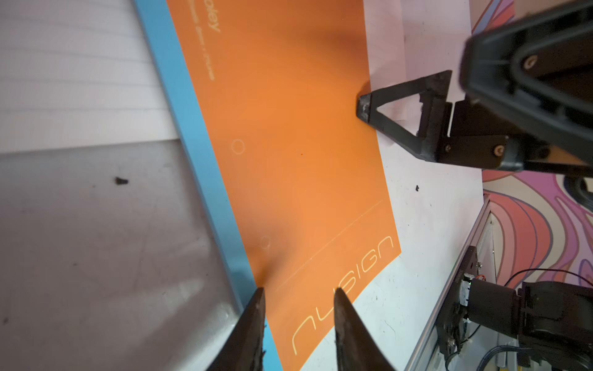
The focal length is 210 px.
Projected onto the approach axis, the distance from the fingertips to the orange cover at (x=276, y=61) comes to 2.6 in.
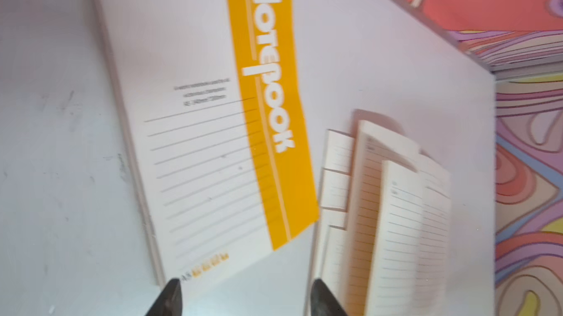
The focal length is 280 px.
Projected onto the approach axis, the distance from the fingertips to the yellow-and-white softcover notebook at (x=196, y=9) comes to 5.9 in.
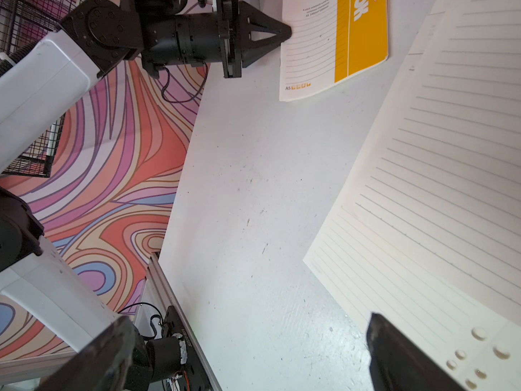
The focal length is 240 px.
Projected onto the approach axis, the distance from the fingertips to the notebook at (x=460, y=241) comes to 3.3 in.
